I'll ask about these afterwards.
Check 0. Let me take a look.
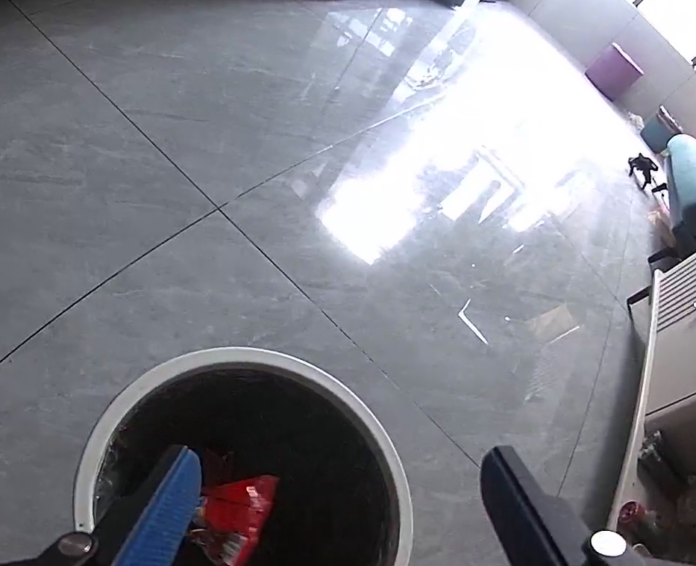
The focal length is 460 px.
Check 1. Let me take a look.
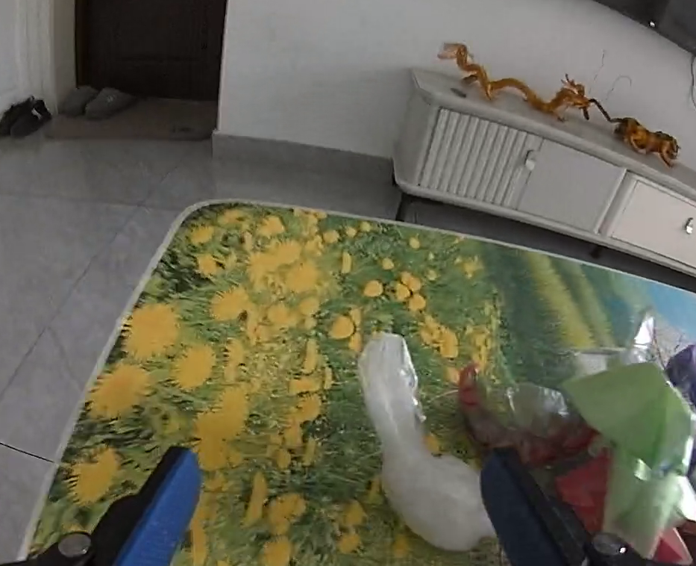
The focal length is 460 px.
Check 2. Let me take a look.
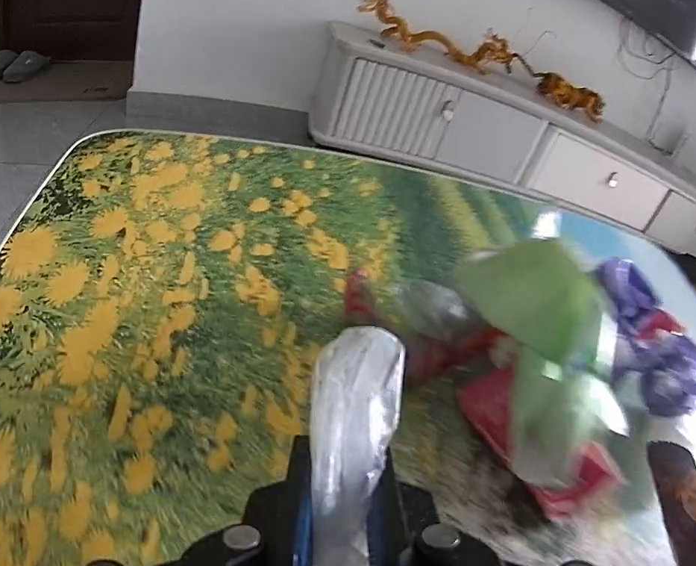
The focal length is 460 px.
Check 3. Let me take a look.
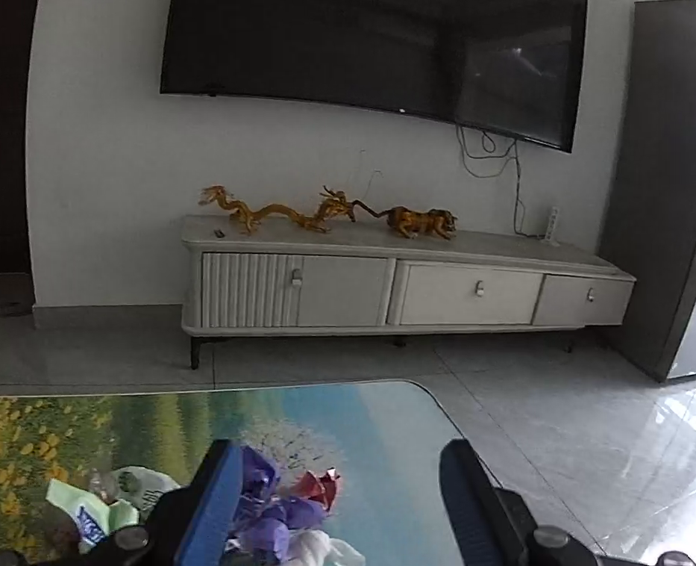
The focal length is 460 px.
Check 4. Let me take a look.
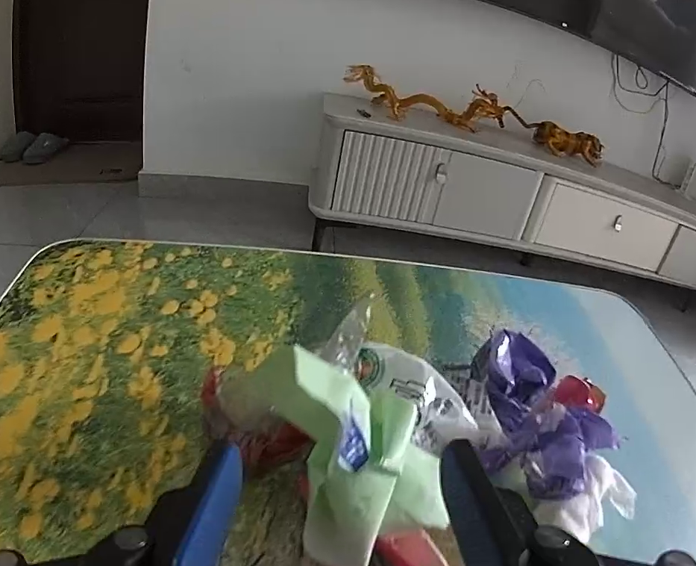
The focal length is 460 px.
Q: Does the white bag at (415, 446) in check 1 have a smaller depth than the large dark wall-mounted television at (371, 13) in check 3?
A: yep
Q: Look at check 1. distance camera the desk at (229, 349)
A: roughly 23.5 centimeters
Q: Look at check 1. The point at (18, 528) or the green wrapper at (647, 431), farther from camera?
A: the point at (18, 528)
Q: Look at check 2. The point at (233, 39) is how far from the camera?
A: roughly 123.8 centimeters
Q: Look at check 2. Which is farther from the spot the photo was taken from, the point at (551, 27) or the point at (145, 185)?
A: the point at (551, 27)
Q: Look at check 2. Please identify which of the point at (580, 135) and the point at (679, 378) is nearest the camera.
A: the point at (679, 378)
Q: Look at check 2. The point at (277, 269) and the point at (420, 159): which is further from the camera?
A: the point at (420, 159)
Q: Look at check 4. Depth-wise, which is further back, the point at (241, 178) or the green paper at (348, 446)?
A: the point at (241, 178)
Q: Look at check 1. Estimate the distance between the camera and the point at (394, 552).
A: roughly 16.2 centimeters
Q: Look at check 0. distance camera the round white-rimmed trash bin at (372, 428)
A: roughly 35.3 centimeters
